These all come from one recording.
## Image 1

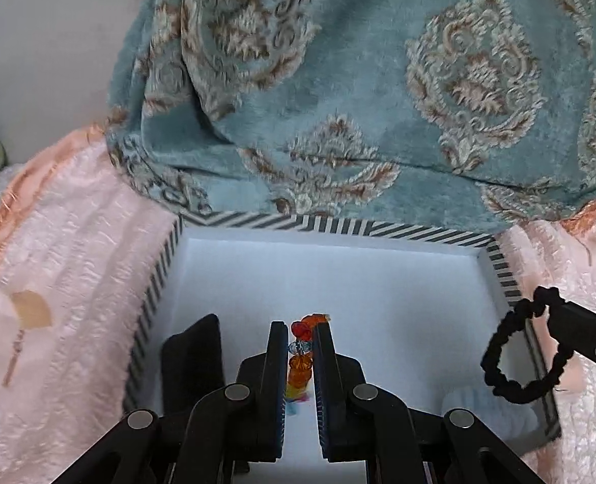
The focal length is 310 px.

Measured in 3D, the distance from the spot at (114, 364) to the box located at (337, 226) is 22.8cm.
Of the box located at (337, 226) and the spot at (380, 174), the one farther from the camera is the spot at (380, 174).
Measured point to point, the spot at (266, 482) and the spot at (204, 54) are 39.4cm apart.
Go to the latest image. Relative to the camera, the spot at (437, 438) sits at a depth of 6.0cm.
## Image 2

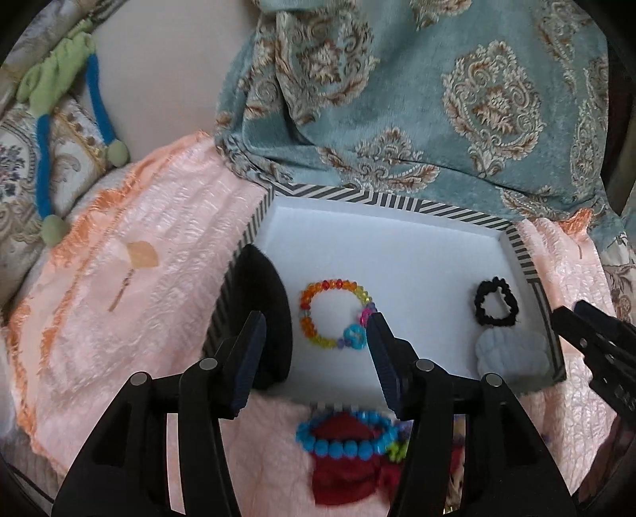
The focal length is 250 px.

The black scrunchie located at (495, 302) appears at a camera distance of 21.6cm.
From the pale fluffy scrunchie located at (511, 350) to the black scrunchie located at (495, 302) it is 8.4cm.
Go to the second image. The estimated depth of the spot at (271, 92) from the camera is 30.6cm.
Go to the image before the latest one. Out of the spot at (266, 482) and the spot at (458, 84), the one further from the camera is the spot at (458, 84).
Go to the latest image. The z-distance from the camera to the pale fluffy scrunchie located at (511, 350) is 14.6cm.
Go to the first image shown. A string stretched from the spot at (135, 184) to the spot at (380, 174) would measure 29.1cm.
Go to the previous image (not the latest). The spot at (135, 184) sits 32.9cm from the camera.
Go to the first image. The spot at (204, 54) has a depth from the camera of 28.8cm.
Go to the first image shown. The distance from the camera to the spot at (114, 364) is 19.4cm.
